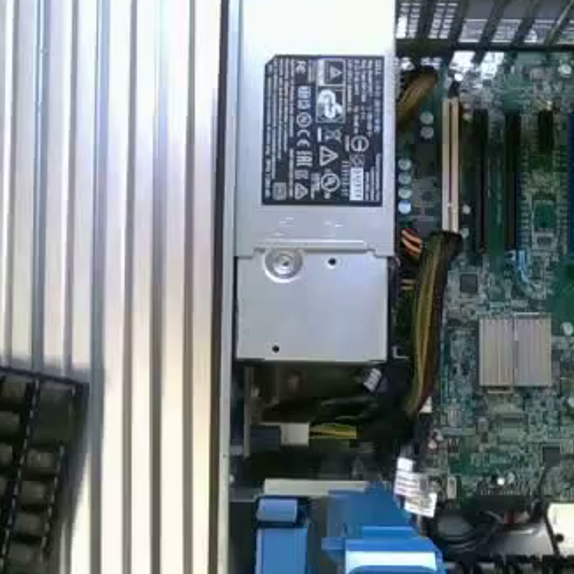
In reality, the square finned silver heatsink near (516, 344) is 4.3cm wide.
